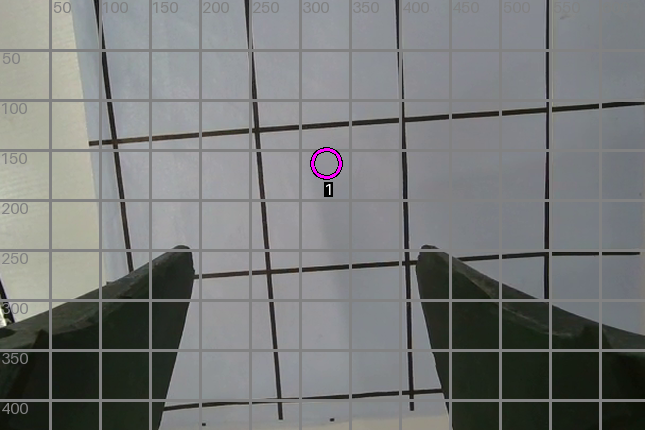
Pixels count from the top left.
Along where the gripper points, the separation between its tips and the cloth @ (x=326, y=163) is 8.7 cm.
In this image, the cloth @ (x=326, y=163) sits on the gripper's right.
